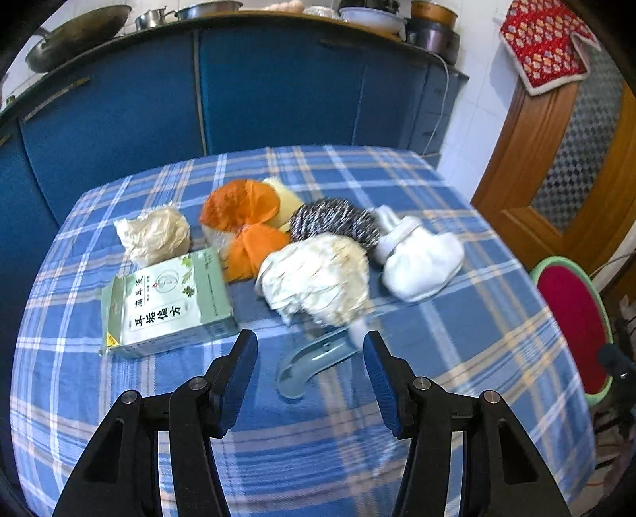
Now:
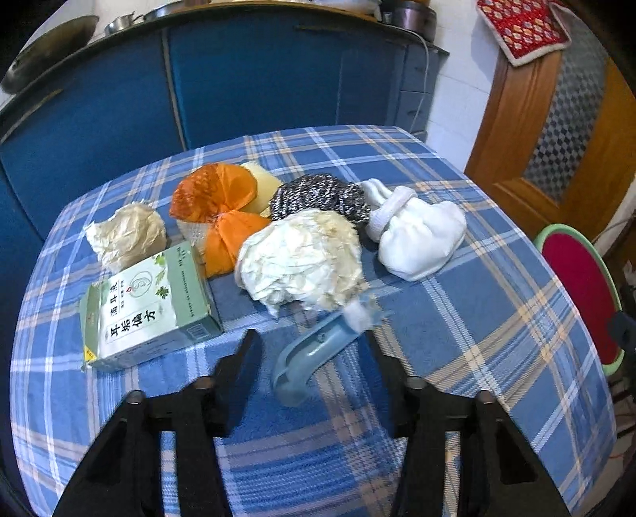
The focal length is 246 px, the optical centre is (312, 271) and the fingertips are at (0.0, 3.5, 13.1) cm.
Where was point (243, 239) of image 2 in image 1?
[266, 253]
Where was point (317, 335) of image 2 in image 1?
[322, 344]
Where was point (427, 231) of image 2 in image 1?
[428, 259]
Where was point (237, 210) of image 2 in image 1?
[261, 224]
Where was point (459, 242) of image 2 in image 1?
[456, 270]
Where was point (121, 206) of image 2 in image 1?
[147, 204]
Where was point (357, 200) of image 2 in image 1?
[368, 227]
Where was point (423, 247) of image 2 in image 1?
[422, 273]
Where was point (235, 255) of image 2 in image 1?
[257, 265]
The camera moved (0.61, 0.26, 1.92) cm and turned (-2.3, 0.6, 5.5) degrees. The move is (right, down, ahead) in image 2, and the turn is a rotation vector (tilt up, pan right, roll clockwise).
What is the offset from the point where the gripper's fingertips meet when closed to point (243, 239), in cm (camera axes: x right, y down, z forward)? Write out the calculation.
Same point in image 1: (266, 253)
Lens distortion: too large to triangulate
Depth ≈ 14.6 cm
Right of the camera = (x - centre x) · depth / focal length = (243 - 312) · 14.6 / 246 = -4.1 cm
Down from the camera = (y - centre y) · depth / focal length = (239 - 271) · 14.6 / 246 = -1.9 cm
From the fingertips = (right, down, depth) - fingertips = (-4.1, -1.9, 14.6) - (0.0, 3.5, 13.1) = (-4.1, -5.4, 1.5) cm
Between the fingers? no
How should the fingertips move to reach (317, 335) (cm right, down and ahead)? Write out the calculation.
Same point in image 1: (322, 344)
Lens distortion: small
With the camera's turn undone = (322, 344) rotated by (2.3, -0.6, -5.5) degrees = (326, 332)
Disparity in x = 326 - 317 = 9 px, too small to triangulate
Depth ≈ 12.2 cm
Right of the camera = (x - centre x) · depth / focal length = (317 - 312) · 12.2 / 246 = 0.2 cm
Down from the camera = (y - centre y) · depth / focal length = (335 - 271) · 12.2 / 246 = 3.2 cm
From the fingertips = (right, down, depth) - fingertips = (0.2, 3.2, 12.2) - (0.0, 3.5, 13.1) = (0.2, -0.3, -0.9) cm
Between the fingers? yes
